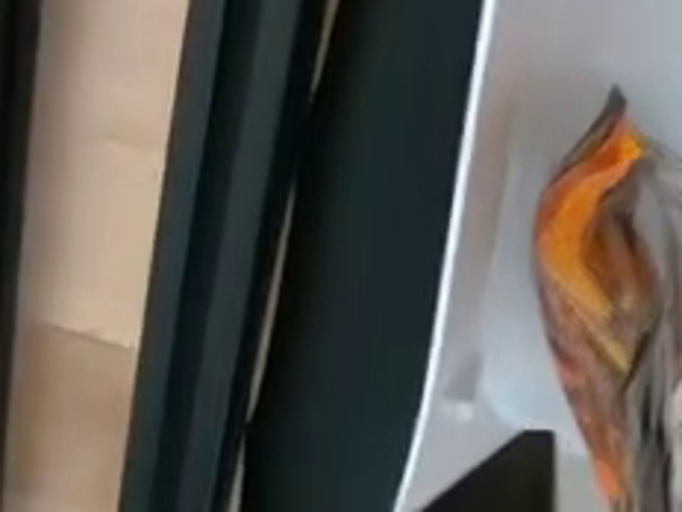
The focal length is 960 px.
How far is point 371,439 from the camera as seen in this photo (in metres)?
0.22

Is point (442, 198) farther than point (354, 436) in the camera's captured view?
No

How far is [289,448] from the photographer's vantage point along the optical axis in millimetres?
228

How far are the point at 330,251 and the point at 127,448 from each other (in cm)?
6.3

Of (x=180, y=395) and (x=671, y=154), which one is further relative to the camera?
(x=180, y=395)

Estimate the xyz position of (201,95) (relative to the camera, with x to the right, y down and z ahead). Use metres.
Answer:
(-0.025, -0.030, 0.197)

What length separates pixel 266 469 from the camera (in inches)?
9.08

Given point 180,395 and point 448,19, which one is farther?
point 180,395

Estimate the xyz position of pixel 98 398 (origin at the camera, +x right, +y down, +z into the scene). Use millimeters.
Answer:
(-54, 33, 237)

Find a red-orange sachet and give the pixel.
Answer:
(639,357)

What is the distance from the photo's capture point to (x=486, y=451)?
0.22m

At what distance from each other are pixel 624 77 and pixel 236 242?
85 millimetres

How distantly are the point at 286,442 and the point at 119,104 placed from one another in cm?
8.1

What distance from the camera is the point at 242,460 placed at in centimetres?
23.0

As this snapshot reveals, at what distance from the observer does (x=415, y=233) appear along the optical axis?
206 mm

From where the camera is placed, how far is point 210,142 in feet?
0.66

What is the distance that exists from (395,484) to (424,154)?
3.09 inches

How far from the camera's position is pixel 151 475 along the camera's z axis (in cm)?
22.2
